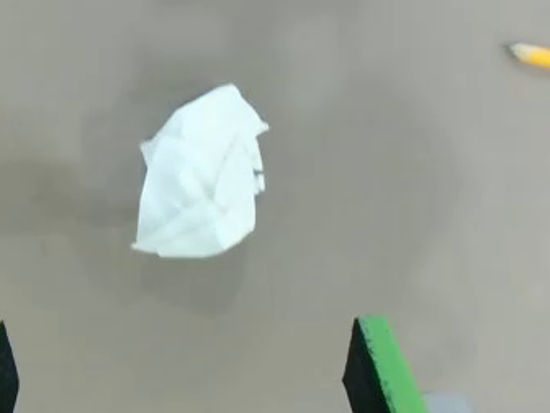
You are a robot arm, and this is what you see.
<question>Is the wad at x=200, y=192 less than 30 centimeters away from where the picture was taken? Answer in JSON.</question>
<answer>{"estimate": true}</answer>
